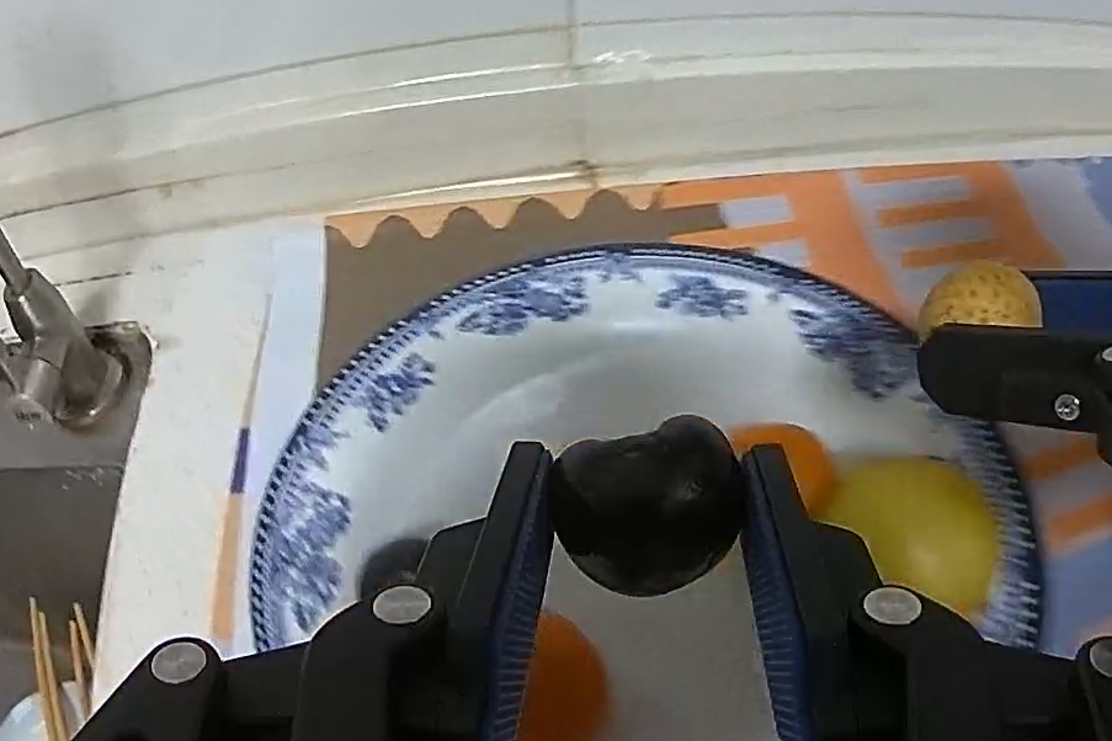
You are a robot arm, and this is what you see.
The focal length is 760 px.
**Question:** If a scanner swept across the photo starting from its left edge, which would it reach first, the tall faucet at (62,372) or the yellow fruit at (924,522)?
**Answer:** the tall faucet

**Question:** If a sideways scanning beam hits the tall faucet after the small dark fruit at (643,511), is it travelling toward the right or left?
**Answer:** left

**Question:** Explaining to a person looking back at the camera: is the yellow fruit at (924,522) on their right or left relative to the small dark fruit at (643,511)?
**Answer:** left

